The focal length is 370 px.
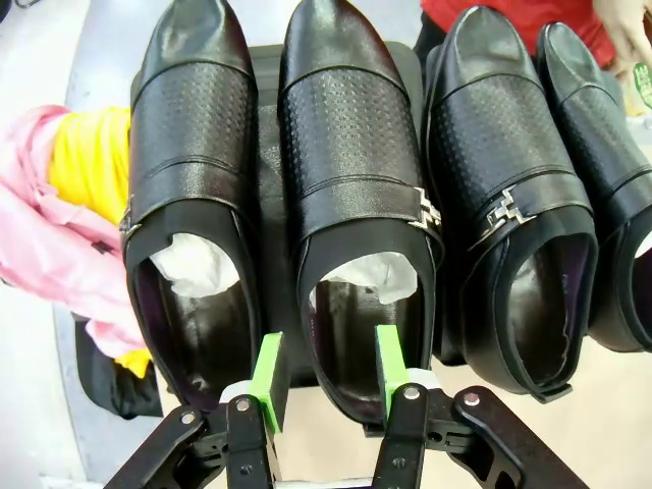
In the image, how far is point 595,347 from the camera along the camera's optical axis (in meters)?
0.348

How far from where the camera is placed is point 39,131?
46.1cm

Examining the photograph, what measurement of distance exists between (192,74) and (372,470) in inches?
14.52

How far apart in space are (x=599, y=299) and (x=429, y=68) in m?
0.210

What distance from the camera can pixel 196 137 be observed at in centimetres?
17.5

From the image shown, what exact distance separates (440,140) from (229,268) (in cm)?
15.3

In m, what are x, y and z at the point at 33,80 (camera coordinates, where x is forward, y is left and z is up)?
(1.264, 1.474, 0.844)

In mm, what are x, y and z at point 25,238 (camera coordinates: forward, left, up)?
(486, 525, 20)

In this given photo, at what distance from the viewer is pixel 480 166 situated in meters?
0.201

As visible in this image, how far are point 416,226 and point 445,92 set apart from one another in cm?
11.1

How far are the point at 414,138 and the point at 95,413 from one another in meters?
1.519

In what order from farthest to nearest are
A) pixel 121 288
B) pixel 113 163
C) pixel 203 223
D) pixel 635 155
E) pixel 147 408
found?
pixel 147 408 → pixel 121 288 → pixel 113 163 → pixel 635 155 → pixel 203 223

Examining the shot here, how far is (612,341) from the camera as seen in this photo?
0.223m

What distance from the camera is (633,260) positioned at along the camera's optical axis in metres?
0.187

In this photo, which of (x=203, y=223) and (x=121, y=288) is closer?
(x=203, y=223)

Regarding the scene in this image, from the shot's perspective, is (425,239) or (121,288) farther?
(121,288)

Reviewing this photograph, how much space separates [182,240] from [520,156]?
0.630 ft

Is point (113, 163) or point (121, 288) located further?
point (121, 288)

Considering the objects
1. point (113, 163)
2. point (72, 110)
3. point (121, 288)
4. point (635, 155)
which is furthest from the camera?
point (72, 110)

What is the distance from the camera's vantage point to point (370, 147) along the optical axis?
0.571ft

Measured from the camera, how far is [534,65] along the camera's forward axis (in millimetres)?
233

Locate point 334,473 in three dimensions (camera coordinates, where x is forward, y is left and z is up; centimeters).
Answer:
(32.1, -0.5, -22.0)

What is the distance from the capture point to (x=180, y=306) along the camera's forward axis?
210 millimetres
